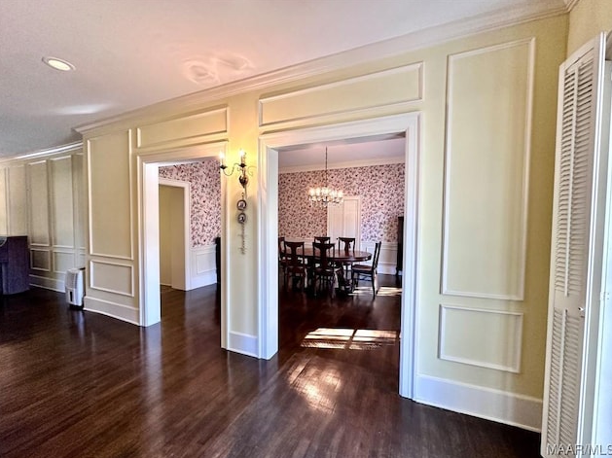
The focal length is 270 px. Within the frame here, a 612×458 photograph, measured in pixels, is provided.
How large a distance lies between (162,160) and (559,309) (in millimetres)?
3901

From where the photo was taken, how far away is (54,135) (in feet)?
14.6

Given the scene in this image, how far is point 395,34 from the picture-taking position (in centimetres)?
205

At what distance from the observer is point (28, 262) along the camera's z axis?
570 cm

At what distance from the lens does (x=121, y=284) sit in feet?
12.6

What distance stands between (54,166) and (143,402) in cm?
556

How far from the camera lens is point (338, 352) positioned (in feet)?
9.57

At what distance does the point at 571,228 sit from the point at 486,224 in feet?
1.69

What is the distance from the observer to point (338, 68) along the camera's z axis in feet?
7.69

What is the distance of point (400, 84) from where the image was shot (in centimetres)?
214

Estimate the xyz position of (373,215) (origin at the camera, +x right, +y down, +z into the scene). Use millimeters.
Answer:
(1776, -357, 7199)

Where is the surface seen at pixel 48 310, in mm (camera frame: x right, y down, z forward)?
(-4053, 1287, 4267)

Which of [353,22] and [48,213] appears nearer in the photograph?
[353,22]

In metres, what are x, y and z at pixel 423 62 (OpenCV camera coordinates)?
(0.89, -1.26, 2.06)

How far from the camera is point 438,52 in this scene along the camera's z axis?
2022mm

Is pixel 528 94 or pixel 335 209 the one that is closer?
pixel 528 94

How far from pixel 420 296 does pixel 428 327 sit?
25 centimetres

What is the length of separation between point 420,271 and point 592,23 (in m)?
1.69

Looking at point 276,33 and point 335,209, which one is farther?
point 335,209

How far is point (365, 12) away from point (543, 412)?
2.75 metres

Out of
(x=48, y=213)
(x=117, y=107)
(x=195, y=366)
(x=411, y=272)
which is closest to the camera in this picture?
(x=411, y=272)

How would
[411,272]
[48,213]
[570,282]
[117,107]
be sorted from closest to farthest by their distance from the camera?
[570,282] < [411,272] < [117,107] < [48,213]

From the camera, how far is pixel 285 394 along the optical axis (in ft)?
7.29
